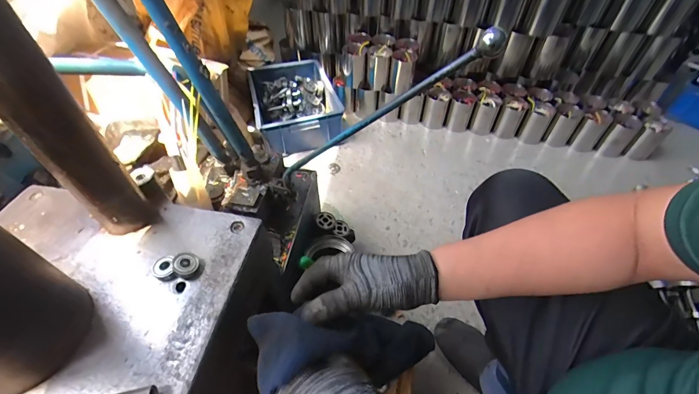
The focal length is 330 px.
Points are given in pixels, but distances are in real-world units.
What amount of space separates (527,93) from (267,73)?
0.962 metres

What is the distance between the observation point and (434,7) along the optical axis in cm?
111.0

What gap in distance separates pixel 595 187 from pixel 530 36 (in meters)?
0.567

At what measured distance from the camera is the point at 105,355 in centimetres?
35.6

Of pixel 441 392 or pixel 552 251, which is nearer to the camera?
pixel 552 251

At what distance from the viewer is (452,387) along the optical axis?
0.725 m

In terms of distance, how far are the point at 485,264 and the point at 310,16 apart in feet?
3.871

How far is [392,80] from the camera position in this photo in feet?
3.853

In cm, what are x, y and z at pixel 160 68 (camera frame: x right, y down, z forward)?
(-27.1, -18.4, 47.8)

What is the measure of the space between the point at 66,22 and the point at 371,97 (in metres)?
0.883

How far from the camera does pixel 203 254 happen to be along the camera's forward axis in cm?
43.8

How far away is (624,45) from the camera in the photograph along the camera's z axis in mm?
1166

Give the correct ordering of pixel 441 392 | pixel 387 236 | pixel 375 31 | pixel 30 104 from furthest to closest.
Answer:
pixel 375 31
pixel 387 236
pixel 441 392
pixel 30 104

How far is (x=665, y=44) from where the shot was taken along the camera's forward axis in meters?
1.151

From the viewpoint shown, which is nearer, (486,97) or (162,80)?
(162,80)

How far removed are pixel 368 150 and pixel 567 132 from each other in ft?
2.298

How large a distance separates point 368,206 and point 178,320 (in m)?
0.695

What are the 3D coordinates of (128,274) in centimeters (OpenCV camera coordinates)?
(-27.8, 9.7, 42.0)

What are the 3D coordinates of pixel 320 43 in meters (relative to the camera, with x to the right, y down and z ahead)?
(-0.113, -0.600, 1.307)

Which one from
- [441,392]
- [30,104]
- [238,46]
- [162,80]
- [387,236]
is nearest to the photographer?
[30,104]

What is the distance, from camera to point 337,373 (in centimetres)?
31.0

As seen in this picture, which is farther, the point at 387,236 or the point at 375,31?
the point at 375,31

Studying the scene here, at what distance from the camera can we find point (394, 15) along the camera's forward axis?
1162 millimetres
